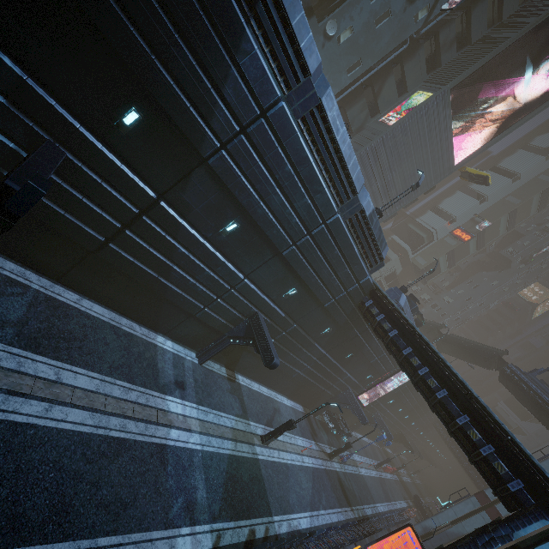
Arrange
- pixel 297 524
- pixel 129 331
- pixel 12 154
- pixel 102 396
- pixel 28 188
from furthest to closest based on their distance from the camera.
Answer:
pixel 297 524
pixel 129 331
pixel 102 396
pixel 12 154
pixel 28 188

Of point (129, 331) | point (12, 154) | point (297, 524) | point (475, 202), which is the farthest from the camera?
point (475, 202)

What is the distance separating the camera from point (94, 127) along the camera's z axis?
29.4 ft

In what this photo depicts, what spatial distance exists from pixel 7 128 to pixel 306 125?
9975 millimetres

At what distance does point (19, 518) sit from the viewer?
6.75m

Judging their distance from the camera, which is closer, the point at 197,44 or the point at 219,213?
the point at 197,44

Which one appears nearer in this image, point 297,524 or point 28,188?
point 28,188

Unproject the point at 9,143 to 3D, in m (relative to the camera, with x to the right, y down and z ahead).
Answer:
(-8.11, -4.01, 8.41)

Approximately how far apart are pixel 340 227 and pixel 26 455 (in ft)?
48.0

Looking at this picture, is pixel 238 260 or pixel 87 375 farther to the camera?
pixel 238 260

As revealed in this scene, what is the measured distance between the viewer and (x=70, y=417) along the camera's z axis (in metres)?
9.10

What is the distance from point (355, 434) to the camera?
40.3 meters

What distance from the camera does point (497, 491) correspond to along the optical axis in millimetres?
11688

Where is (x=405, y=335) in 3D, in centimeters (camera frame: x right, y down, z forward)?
(787, 369, 1652)

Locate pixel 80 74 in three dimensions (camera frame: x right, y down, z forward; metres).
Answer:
(-5.71, -5.89, 8.07)

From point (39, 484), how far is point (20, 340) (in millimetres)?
4431

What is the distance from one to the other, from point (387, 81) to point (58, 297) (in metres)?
29.4

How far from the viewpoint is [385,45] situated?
2133 cm

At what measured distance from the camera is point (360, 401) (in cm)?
3034

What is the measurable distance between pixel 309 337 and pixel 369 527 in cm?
1725

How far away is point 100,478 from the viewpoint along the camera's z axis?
8781 millimetres

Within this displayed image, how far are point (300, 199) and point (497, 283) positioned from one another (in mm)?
63681

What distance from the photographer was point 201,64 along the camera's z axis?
880 cm
